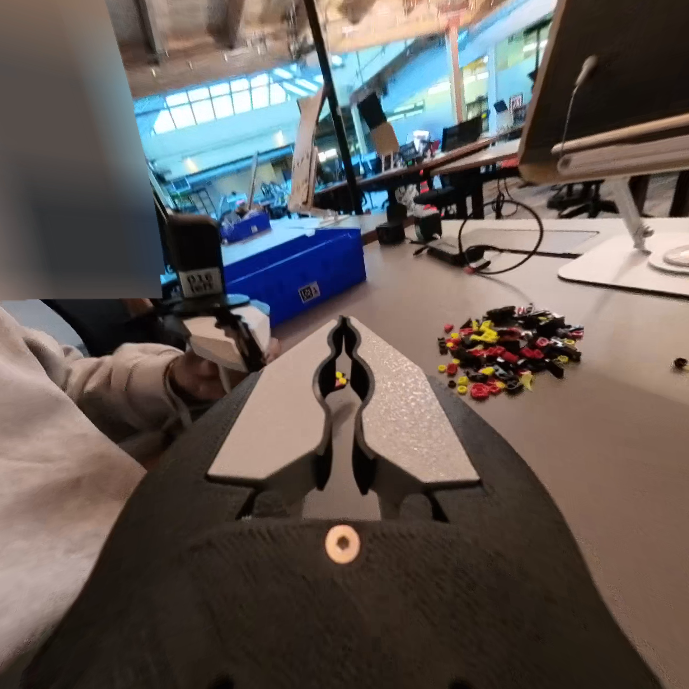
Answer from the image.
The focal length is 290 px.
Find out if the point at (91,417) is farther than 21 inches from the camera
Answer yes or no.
no
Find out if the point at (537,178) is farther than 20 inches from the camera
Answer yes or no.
no
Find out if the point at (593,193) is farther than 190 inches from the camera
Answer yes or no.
no
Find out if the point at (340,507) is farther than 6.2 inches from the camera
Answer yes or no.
yes
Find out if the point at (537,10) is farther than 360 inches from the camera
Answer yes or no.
no
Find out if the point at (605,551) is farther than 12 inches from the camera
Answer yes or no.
no
